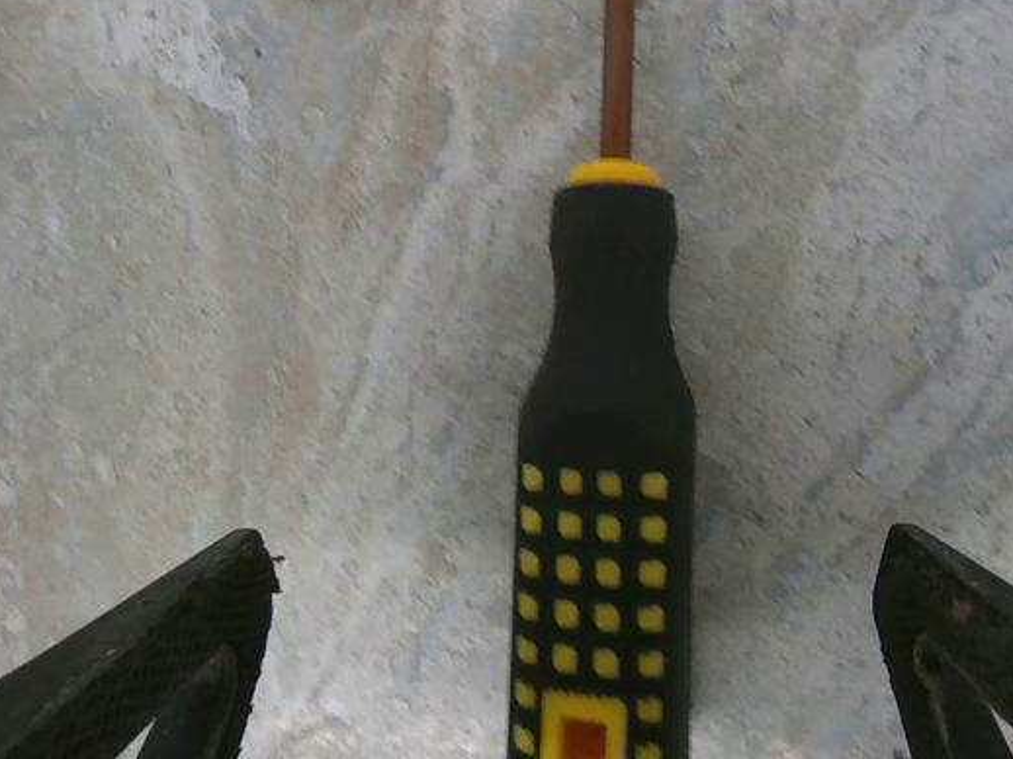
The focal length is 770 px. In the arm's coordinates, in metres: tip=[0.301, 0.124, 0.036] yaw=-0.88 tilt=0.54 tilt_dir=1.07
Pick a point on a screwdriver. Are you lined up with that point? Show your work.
Screwdriver: at (603, 388)
Going straight down, the gripper lands at: (579, 564)
Error right in the picture ≈ 0.003 m
Error up in the picture ≈ 0.022 m
Picture right, in the arm's axes = (cos(yaw), sin(yaw)) = (cos(-0.88), sin(-0.88)) = (0.637, -0.771)
Picture up, in the arm's axes = (-sin(yaw), cos(yaw)) = (0.771, 0.637)
Move = error right × picture right + error up × picture up = 0.003 × (0.637, -0.771) + 0.022 × (0.771, 0.637) = (0.019, 0.012) m
New position = tip + move = (0.301, 0.124) + (0.019, 0.012) = (0.320, 0.136) m
Distance to move = √(0.019² + 0.012²) = 0.022 m
Lined up (within 0.02 m)? 0.022 ≥ 0.02, so no
